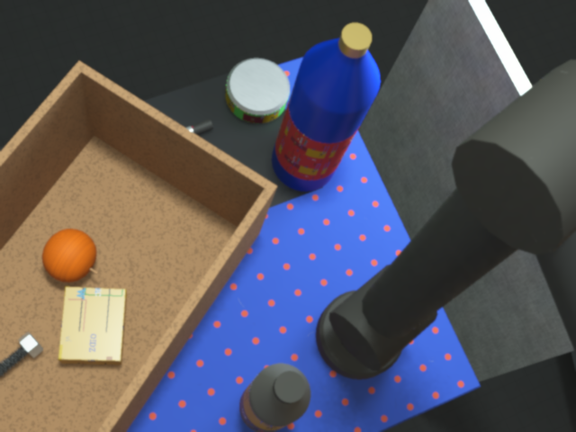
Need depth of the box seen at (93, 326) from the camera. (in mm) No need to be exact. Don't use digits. nine hundred two millimetres
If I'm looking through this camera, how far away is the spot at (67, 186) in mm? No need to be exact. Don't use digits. nine hundred eighty-four millimetres
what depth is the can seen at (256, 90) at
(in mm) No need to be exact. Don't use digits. one thousand thirty-two millimetres
